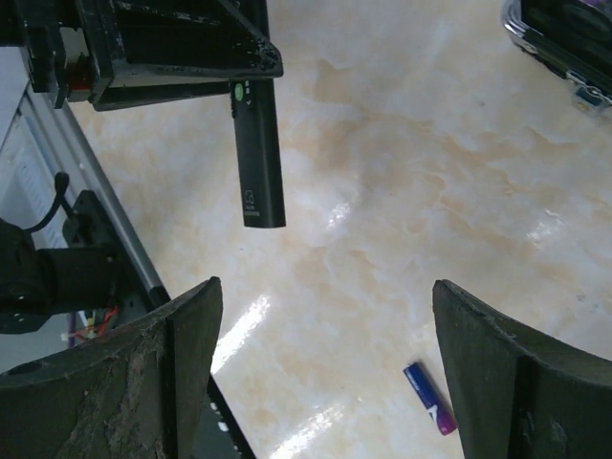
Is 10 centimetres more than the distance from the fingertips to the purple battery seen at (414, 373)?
No
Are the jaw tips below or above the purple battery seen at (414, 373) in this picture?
Above
